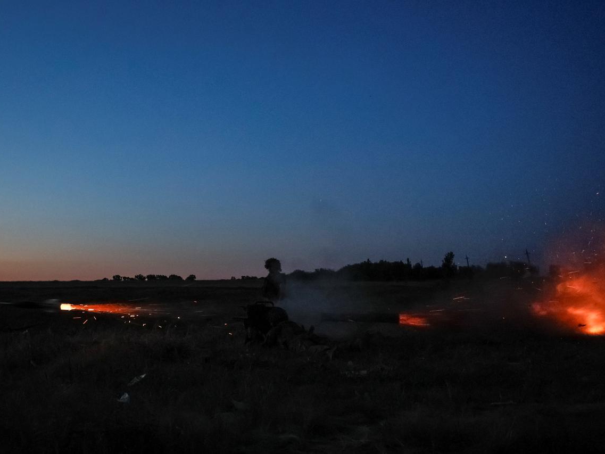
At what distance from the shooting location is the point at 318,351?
1283cm

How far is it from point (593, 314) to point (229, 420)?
17.1 m

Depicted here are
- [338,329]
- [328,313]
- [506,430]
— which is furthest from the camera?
[328,313]

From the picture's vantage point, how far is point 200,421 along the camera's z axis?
684cm

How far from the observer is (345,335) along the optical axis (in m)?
17.3

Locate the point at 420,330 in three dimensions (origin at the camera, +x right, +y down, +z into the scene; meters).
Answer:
(3.78, 3.32, 18.32)

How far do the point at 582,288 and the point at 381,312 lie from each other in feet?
28.5

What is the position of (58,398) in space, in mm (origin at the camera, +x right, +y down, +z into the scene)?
(-3484, 2454, 8212)

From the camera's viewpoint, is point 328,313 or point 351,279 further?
point 351,279

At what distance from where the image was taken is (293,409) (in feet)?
25.4

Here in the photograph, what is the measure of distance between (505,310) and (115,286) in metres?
49.0

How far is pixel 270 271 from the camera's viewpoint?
18938mm

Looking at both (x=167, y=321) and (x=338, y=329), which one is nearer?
(x=338, y=329)

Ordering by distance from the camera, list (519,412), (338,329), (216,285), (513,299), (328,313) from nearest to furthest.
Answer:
(519,412) → (338,329) → (328,313) → (513,299) → (216,285)

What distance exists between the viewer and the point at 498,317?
70.1 feet

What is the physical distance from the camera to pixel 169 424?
257 inches

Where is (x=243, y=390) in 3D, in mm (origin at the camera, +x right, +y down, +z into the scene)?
(-911, 2555, 8927)

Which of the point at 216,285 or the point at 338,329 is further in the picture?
the point at 216,285

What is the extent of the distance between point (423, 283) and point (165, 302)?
2096 centimetres

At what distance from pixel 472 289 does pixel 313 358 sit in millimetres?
25768

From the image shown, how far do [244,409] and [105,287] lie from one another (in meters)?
58.5

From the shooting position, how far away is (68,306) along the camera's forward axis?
108 ft

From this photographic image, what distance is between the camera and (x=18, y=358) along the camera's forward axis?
1244cm
